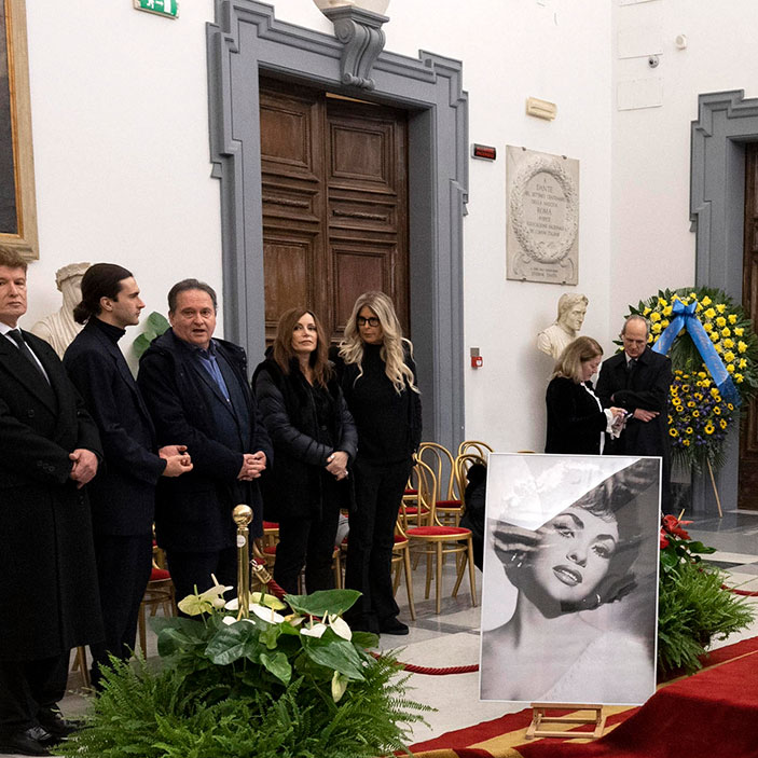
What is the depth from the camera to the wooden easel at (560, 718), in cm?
418.0
